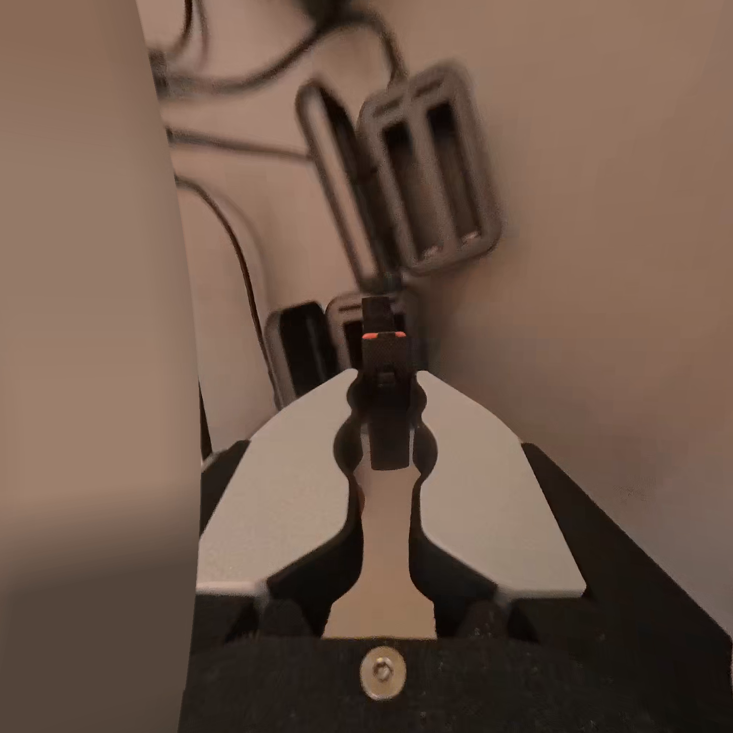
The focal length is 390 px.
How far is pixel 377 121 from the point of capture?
0.176 metres

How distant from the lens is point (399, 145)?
0.602 ft

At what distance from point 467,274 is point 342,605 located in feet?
0.912

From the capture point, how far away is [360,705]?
4.2cm

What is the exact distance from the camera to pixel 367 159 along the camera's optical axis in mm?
181

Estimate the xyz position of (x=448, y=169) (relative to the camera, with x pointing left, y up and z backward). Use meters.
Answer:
(-0.037, 0.085, -0.179)

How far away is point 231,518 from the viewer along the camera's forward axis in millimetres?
73

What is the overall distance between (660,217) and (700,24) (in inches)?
3.18

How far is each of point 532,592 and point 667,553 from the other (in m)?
0.292

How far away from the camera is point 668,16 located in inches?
7.48

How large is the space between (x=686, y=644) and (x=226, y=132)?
27.6 cm

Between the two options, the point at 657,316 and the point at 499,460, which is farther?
the point at 657,316

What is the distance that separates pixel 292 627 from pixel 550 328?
0.225m

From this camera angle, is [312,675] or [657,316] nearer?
[312,675]

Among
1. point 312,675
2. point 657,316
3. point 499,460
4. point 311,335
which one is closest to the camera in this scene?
point 312,675

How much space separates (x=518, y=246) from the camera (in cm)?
22.4

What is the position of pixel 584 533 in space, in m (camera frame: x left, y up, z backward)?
(-0.041, -0.031, -0.067)

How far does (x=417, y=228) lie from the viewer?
190mm

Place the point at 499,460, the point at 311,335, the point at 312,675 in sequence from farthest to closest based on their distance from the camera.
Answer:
the point at 311,335 > the point at 499,460 > the point at 312,675

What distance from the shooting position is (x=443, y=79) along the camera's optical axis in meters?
0.168

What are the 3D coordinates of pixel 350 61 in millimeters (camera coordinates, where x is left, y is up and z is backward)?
(7, 153, -215)
